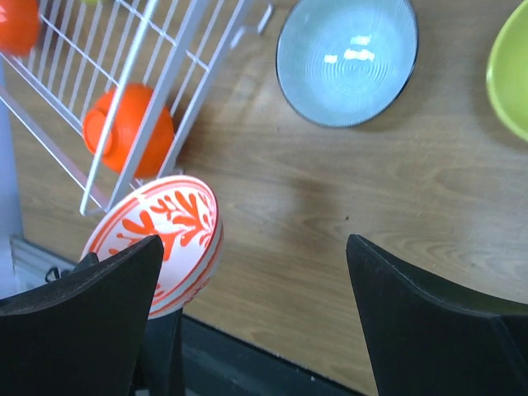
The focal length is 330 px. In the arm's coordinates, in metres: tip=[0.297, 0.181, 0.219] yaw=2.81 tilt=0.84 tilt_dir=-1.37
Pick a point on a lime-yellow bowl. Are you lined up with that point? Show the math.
Lime-yellow bowl: at (506, 76)
Where the gripper would land, going straight down: (358, 187)
Offset right in the picture ≈ 0.107 m
Offset up in the picture ≈ 0.089 m
Picture right, in the arm's axes = (cos(yaw), sin(yaw)) = (cos(2.81), sin(2.81)) = (-0.946, 0.326)
Picture up, in the arm's axes = (-sin(yaw), cos(yaw)) = (-0.326, -0.946)
Move = offset right × picture right + offset up × picture up = 0.107 × (-0.946, 0.326) + 0.089 × (-0.326, -0.946) = (-0.130, -0.049) m
Target = tip + move = (0.297, 0.181) + (-0.130, -0.049) = (0.167, 0.132) m
Length of the move = √((-0.130)² + (-0.049)²) = 0.139 m
Lined up (within 0.02 m)? 0.139 ≥ 0.02, so no
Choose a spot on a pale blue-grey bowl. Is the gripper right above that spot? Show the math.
Pale blue-grey bowl: at (347, 53)
Where the gripper would land, going straight down: (358, 187)
Offset right in the picture ≈ -0.008 m
Offset up in the picture ≈ 0.121 m
Picture right, in the arm's axes = (cos(yaw), sin(yaw)) = (cos(2.81), sin(2.81)) = (-0.946, 0.326)
Picture up, in the arm's axes = (-sin(yaw), cos(yaw)) = (-0.326, -0.946)
Move = offset right × picture right + offset up × picture up = -0.008 × (-0.946, 0.326) + 0.121 × (-0.326, -0.946) = (-0.032, -0.117) m
Target = tip + move = (0.297, 0.181) + (-0.032, -0.117) = (0.265, 0.064) m
Length of the move = √((-0.032)² + (-0.117)²) = 0.121 m
Lined up (within 0.02 m)? 0.121 ≥ 0.02, so no
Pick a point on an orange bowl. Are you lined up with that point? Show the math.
Orange bowl: at (138, 94)
Where the gripper would land, going straight down: (358, 187)
Offset right in the picture ≈ -0.222 m
Offset up in the picture ≈ 0.098 m
Picture right, in the arm's axes = (cos(yaw), sin(yaw)) = (cos(2.81), sin(2.81)) = (-0.946, 0.326)
Picture up, in the arm's axes = (-sin(yaw), cos(yaw)) = (-0.326, -0.946)
Move = offset right × picture right + offset up × picture up = -0.222 × (-0.946, 0.326) + 0.098 × (-0.326, -0.946) = (0.178, -0.165) m
Target = tip + move = (0.297, 0.181) + (0.178, -0.165) = (0.475, 0.016) m
Length of the move = √(0.178² + (-0.165)²) = 0.243 m
Lined up (within 0.02 m)? 0.243 ≥ 0.02, so no
